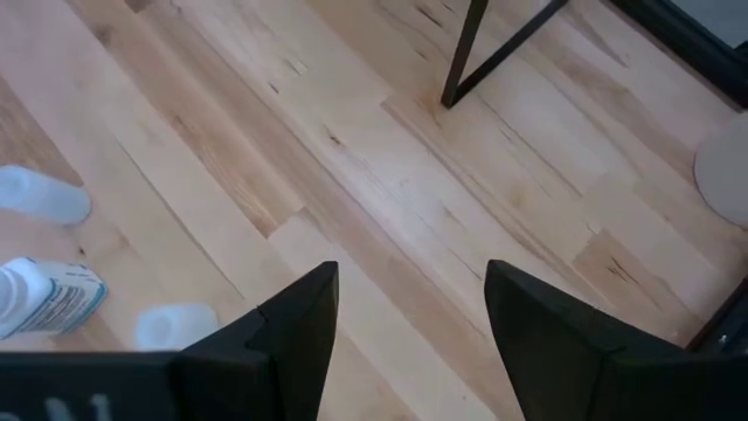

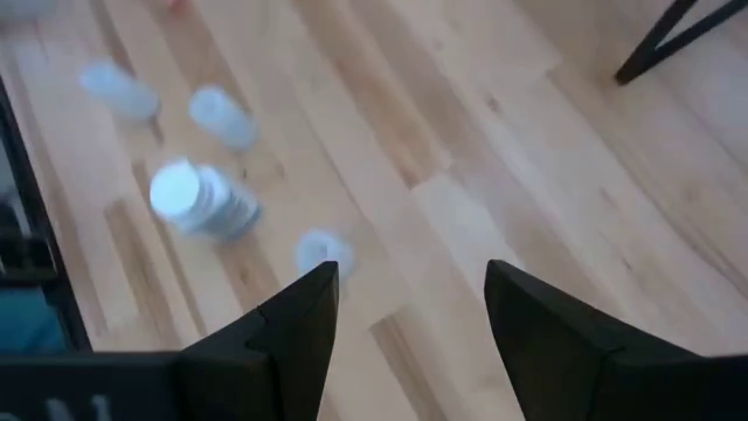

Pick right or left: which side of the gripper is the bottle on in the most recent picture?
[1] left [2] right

1

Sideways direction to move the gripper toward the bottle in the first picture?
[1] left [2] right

1

